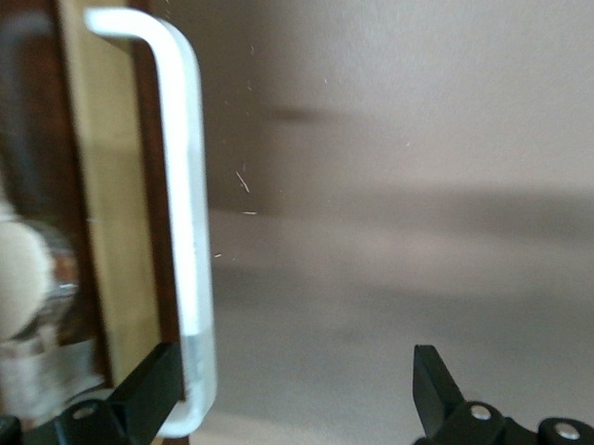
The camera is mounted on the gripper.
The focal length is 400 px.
lateral correction for the white handle - Left: 1.5 inches
Cam-frame fingertip up/down to face the white handle - Up
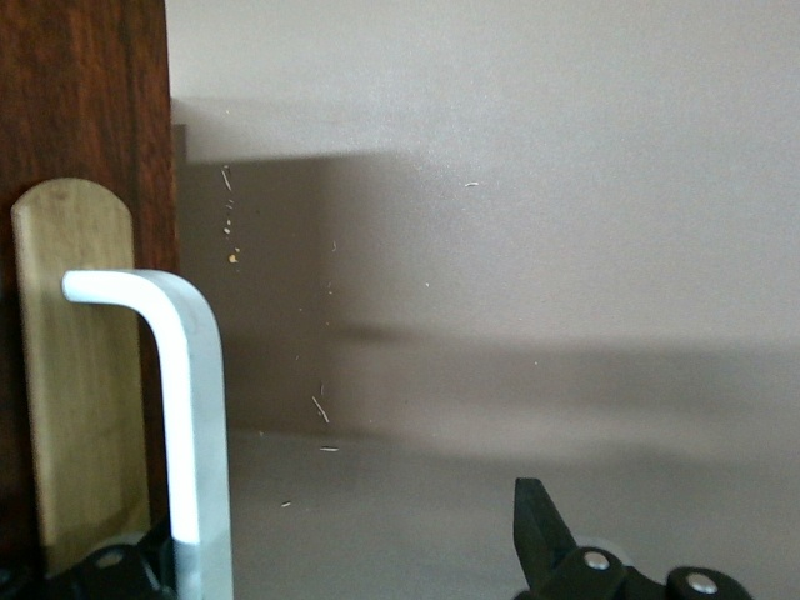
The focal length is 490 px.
lateral correction for the white handle - Left: 1.6 inches
Cam-frame fingertip up/down to face the white handle - Up
